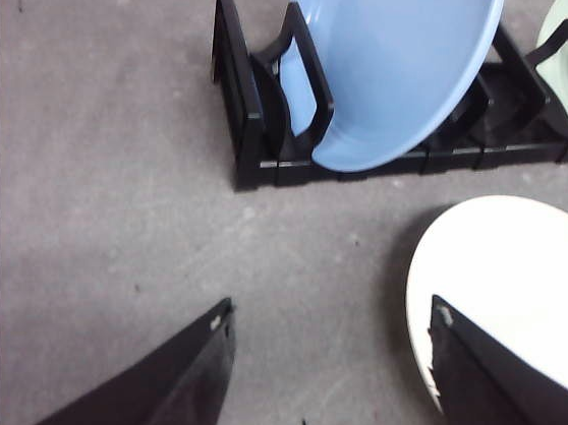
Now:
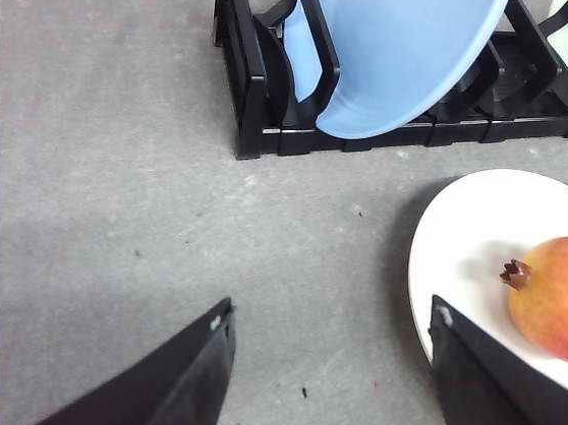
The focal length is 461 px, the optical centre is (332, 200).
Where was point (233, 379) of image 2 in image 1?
[233, 411]
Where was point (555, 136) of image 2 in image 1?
[547, 162]
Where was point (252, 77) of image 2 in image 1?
[249, 116]
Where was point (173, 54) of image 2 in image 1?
[173, 91]
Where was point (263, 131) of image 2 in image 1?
[260, 165]
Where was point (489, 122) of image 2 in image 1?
[481, 151]
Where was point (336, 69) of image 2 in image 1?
[330, 105]
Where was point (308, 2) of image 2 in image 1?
[302, 42]
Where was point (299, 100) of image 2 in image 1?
[295, 134]
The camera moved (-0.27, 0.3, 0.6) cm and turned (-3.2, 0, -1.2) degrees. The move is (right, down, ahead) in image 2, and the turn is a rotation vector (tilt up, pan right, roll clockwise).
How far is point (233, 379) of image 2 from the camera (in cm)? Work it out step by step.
In image 1: (233, 411)
Lens distortion: small
Without the rotation = (233, 411) rotated by (3.2, 0, 1.2) degrees = (231, 379)
Parallax in x = 231 − 233 = -2 px, too small to triangulate
Depth ≈ 25.4 cm
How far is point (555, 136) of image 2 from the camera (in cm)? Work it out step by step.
In image 1: (547, 162)
Lens distortion: small
Without the rotation = (547, 162) rotated by (3.2, 0, 1.2) degrees = (549, 140)
Parallax in x = 549 − 555 = -6 px, too small to triangulate
Depth ≈ 42.7 cm
